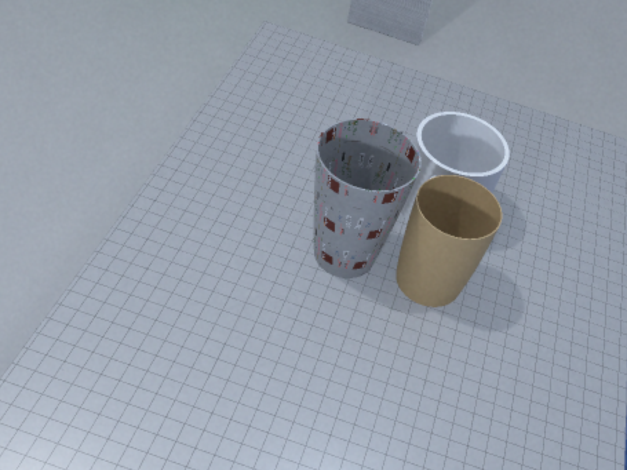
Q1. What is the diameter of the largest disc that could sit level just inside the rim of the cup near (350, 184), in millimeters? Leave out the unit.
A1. 91

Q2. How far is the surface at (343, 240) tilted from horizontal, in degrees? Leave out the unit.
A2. 83

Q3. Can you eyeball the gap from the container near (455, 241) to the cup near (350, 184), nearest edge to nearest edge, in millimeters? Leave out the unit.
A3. 6

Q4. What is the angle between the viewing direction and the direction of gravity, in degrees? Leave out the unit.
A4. 42

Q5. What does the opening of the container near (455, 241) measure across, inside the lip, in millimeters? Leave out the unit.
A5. 79

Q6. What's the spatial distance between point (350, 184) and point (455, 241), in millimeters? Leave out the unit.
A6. 140

